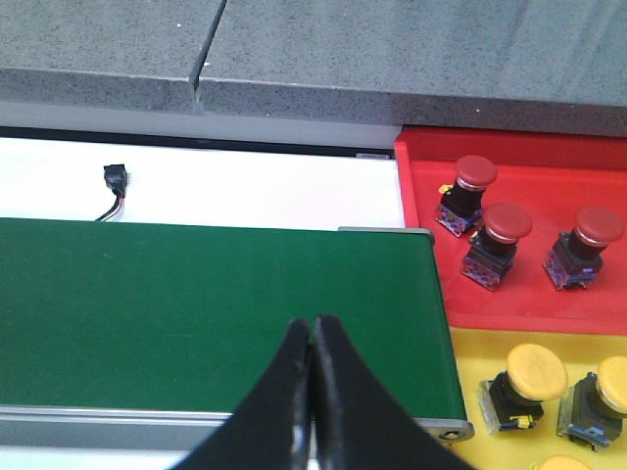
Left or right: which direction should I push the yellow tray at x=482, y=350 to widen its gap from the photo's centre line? right
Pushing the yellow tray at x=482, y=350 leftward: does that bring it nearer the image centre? yes
